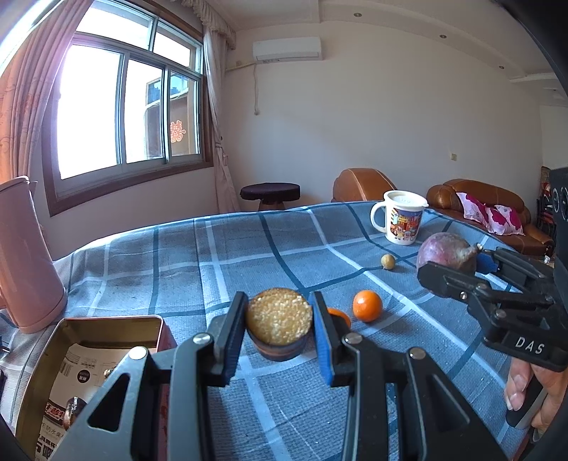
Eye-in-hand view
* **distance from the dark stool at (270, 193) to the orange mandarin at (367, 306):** 74.5 inches.
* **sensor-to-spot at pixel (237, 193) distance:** 100.8 inches.
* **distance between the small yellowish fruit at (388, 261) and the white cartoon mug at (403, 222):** 4.8 inches.
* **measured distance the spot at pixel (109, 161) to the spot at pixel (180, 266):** 50.2 inches.
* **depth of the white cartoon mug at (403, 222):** 15.1 inches.
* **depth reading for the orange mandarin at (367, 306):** 8.4 inches.
